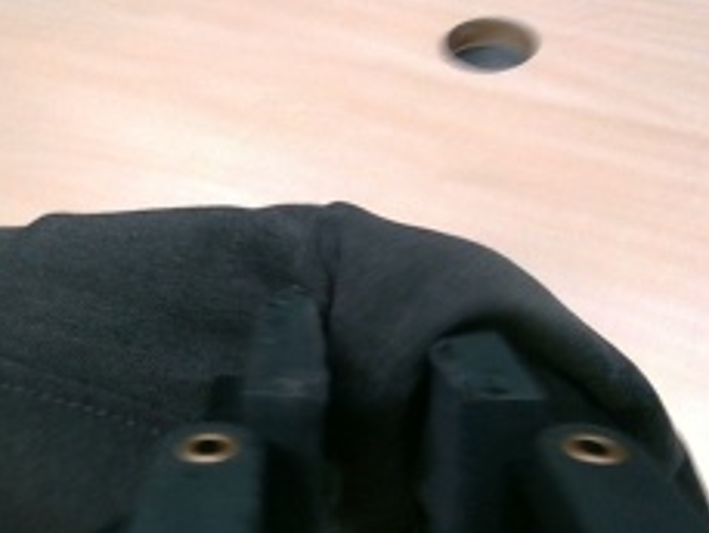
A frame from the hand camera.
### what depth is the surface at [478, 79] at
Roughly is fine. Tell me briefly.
In this image, the depth of the surface at [478, 79] is roughly 14 in.

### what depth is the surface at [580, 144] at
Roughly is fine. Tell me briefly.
In this image, the depth of the surface at [580, 144] is roughly 13 in.

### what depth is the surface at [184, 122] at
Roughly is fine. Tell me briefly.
In this image, the depth of the surface at [184, 122] is roughly 14 in.

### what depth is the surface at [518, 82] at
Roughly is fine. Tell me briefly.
In this image, the depth of the surface at [518, 82] is roughly 14 in.

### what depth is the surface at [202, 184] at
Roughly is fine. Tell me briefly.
In this image, the depth of the surface at [202, 184] is roughly 13 in.

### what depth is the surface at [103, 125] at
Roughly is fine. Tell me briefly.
In this image, the depth of the surface at [103, 125] is roughly 14 in.

